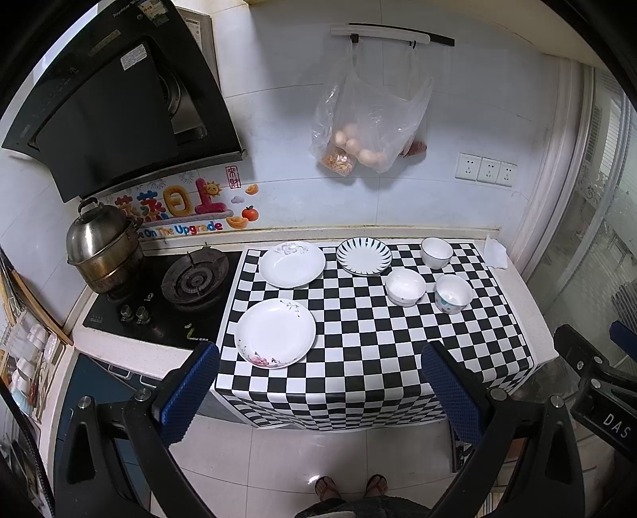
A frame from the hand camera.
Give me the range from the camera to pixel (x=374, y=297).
Estimated at 0.652 m.
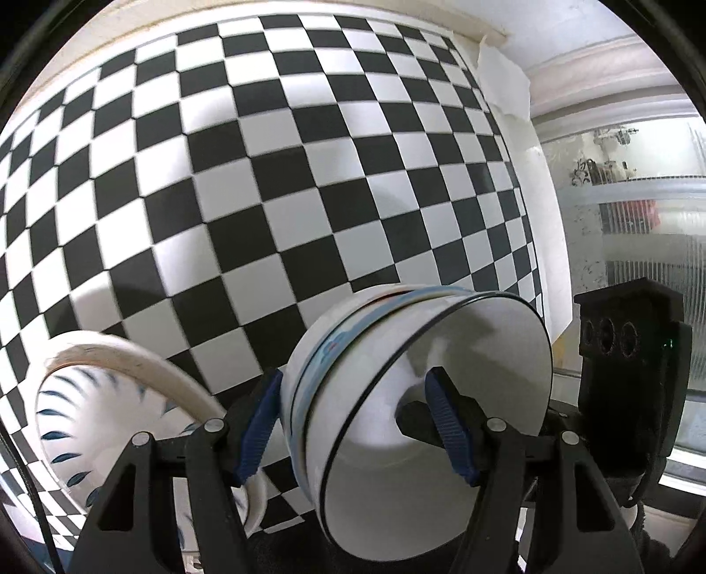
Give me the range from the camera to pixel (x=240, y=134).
Estimated at 0.160 m.
